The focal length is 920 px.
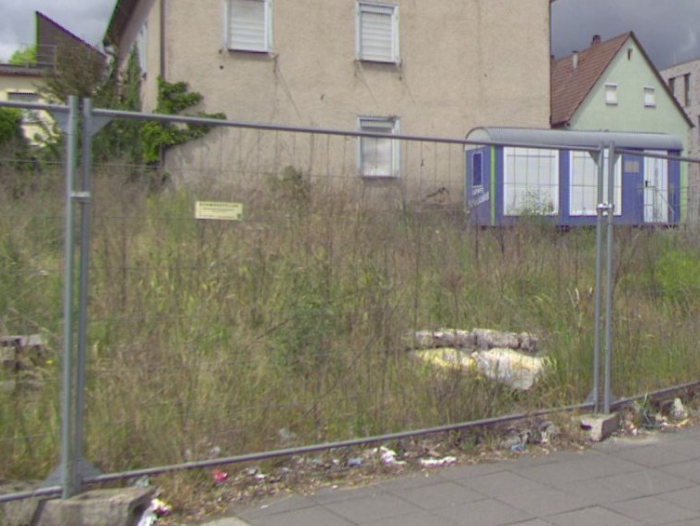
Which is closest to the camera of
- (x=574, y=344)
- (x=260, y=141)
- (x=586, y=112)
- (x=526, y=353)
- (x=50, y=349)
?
(x=50, y=349)

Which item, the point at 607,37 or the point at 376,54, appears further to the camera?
the point at 607,37

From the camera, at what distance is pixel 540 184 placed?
2270cm

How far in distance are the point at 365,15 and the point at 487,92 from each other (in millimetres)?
3928

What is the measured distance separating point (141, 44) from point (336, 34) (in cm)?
647

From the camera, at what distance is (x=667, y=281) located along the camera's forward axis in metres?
9.74

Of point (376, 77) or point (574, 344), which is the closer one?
point (574, 344)

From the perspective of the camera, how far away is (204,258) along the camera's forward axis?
10.1 m

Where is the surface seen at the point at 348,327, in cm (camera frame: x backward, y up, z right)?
(-739, -48, 1)

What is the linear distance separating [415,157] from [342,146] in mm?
2026

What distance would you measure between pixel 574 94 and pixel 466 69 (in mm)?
23648

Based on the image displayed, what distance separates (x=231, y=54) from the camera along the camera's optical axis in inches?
917

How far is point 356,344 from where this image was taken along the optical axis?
7575 millimetres

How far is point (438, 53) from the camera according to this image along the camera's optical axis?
81.9ft

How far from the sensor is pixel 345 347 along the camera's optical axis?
6.67 metres

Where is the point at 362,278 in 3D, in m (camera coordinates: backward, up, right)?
(-8.75, -0.14, 0.14)

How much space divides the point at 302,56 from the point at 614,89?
89.3 feet

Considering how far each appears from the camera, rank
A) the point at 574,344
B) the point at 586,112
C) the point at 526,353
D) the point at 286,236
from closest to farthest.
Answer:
the point at 574,344 → the point at 526,353 → the point at 286,236 → the point at 586,112

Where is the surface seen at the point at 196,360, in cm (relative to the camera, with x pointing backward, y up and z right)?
(-669, -63, -102)

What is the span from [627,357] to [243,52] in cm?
1700

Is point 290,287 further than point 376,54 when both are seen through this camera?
No

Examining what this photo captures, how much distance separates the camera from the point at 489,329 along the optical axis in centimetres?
769

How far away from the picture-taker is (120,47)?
110 feet
